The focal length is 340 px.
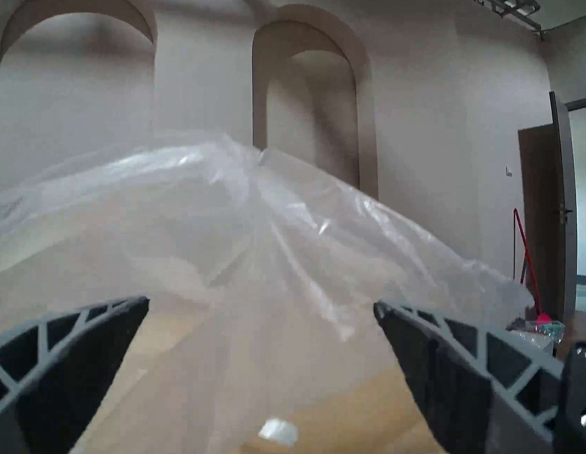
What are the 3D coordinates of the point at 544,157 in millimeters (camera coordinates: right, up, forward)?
(2457, 649, 3140)

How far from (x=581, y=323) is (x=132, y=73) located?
13.430ft

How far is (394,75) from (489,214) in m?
1.453

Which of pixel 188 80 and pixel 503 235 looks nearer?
pixel 188 80

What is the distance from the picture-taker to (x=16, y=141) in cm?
139.0

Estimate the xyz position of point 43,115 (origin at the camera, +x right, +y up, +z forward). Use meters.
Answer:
(-1.210, 0.534, 1.441)

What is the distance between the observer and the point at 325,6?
6.317 ft

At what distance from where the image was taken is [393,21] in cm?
215.7

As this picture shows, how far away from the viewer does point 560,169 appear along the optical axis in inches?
112.64

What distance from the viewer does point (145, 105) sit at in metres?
1.659

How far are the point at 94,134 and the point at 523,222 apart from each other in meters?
3.413

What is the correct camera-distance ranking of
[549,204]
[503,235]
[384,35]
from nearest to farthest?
[384,35] → [503,235] → [549,204]

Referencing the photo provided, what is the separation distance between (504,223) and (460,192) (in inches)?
32.86

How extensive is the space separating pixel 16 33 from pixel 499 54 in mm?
3745

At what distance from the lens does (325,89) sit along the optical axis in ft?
7.012

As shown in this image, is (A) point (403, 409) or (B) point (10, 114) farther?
(B) point (10, 114)

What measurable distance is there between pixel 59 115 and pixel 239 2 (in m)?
1.113

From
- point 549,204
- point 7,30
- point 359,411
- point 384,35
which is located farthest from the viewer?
point 549,204

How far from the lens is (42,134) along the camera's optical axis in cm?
144.3

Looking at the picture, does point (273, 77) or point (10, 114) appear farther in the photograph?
point (273, 77)

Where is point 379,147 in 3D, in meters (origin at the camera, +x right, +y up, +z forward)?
(0.534, 0.478, 2.069)

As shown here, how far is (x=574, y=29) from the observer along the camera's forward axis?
116.78 inches

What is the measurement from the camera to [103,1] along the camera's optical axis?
1542 millimetres
